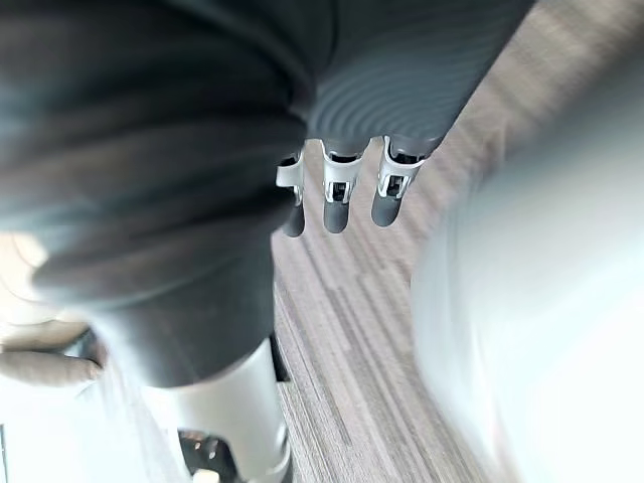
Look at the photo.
In this image, the depth of point (534, 59) is roughly 0.482 m.
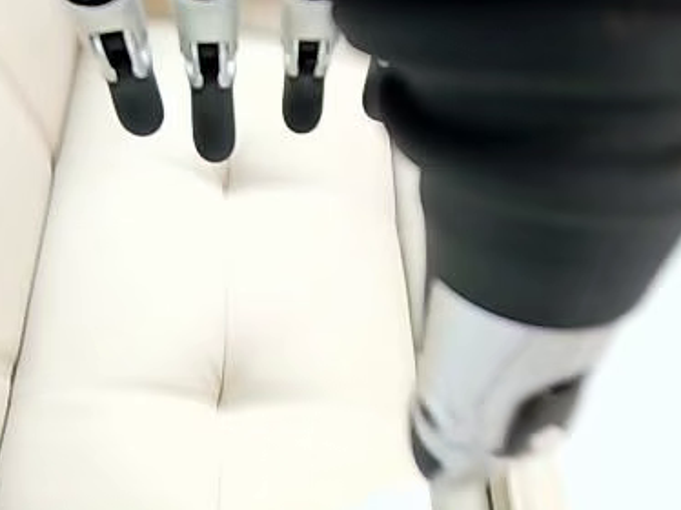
In this image, the depth of point (534, 181) is roughly 0.067 m.
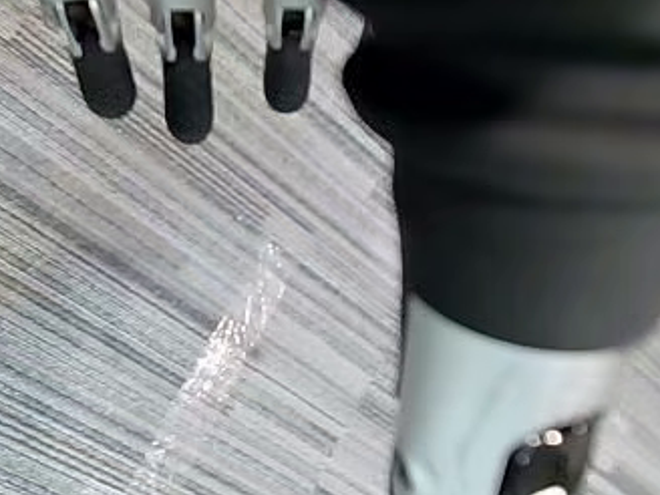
In this image, the depth of point (536, 379) is roughly 0.070 m.
